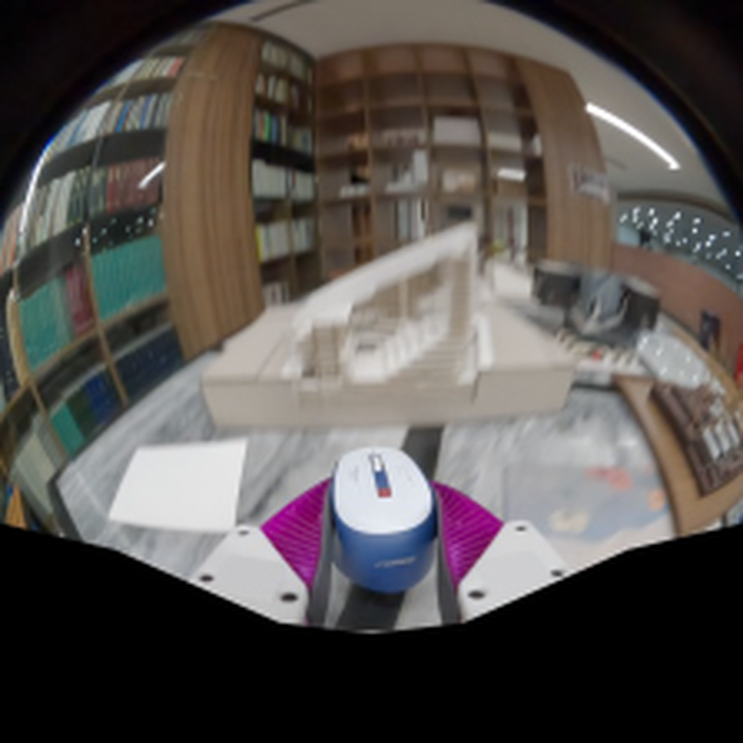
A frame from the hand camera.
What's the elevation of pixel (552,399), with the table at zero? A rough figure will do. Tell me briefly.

It's 0.03 m up.

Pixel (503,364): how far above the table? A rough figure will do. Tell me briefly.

It's 0.09 m up.

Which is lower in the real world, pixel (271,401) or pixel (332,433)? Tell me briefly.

Pixel (332,433) is lower.

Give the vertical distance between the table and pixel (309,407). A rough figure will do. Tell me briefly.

It's 0.04 m up.

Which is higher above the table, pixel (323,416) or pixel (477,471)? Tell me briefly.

It's pixel (323,416).

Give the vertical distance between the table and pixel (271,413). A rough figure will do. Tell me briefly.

Its height is 0.03 m.

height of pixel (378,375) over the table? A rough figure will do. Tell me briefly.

It's 0.08 m up.

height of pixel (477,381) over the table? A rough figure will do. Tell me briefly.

It's 0.07 m up.

